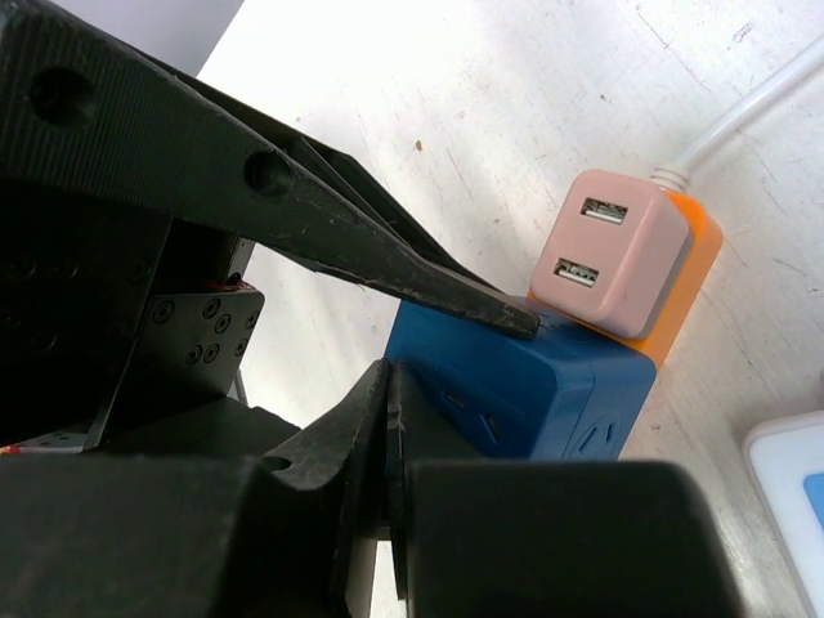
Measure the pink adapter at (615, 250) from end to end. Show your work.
Real span ≈ 3.9 cm
Edges: (584, 321), (647, 181)
Apparent span = √((647 - 584)² + (321 - 181)²) = 154 px
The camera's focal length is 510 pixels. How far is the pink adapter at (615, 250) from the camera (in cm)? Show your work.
Depth = focal length × real span / apparent span = 510 × 3.9 / 154 = 12.9 cm
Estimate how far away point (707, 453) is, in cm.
17.9
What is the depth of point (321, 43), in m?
0.346
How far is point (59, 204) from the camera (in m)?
0.088
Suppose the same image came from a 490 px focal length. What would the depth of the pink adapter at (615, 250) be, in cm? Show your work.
Depth = focal length × real span / apparent span = 490 × 3.9 / 154 = 12.4 cm
